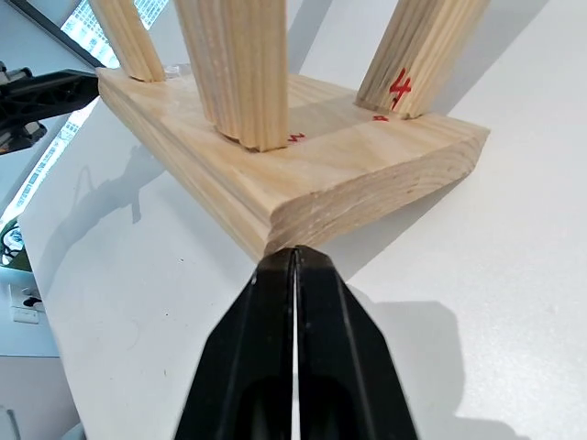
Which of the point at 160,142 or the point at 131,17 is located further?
the point at 131,17

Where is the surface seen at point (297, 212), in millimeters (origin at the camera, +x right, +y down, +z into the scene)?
(2, -8, 92)

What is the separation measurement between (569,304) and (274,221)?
14.0 cm

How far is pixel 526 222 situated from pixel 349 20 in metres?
0.237

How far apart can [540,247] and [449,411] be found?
0.297ft

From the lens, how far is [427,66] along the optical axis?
0.139 metres

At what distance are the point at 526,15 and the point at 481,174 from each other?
12.3 centimetres

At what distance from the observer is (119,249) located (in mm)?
313

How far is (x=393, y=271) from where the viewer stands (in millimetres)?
166

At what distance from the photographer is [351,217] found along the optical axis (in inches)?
4.52

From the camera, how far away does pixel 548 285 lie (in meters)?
0.130

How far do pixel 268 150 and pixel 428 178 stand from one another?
0.264 feet

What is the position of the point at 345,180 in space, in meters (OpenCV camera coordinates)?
(0.019, -0.020, 0.098)

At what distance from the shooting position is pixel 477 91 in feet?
0.591

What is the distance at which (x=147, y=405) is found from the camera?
21.8 centimetres

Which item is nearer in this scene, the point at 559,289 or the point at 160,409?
the point at 559,289

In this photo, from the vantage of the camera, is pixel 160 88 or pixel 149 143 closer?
pixel 149 143

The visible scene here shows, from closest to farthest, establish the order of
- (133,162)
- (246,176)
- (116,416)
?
1. (246,176)
2. (116,416)
3. (133,162)

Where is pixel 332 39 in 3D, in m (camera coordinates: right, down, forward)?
(0.038, -0.186, 0.265)

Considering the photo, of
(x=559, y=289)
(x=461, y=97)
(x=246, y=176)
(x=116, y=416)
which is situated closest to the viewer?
(x=246, y=176)

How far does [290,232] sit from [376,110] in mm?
112

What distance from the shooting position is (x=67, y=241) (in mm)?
384

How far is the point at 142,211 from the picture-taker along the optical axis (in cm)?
31.6
